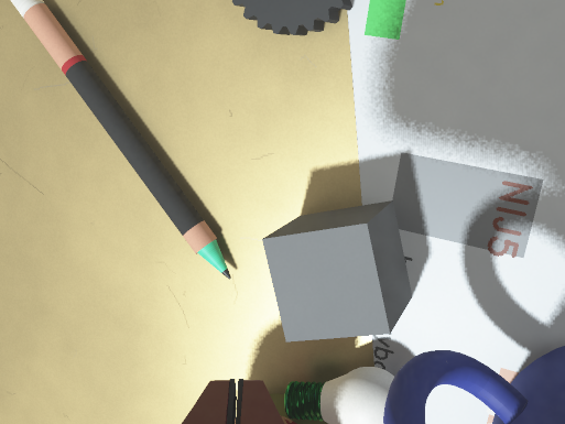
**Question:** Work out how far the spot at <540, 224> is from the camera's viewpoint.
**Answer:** ~21.3 cm.

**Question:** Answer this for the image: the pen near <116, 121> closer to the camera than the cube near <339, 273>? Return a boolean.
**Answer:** False

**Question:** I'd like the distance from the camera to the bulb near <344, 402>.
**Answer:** ~22.6 cm.

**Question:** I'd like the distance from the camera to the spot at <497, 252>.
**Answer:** ~22.0 cm.

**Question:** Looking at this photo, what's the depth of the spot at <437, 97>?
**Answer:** ~21.7 cm.

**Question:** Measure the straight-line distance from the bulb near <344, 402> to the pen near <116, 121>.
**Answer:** ~13.2 cm.

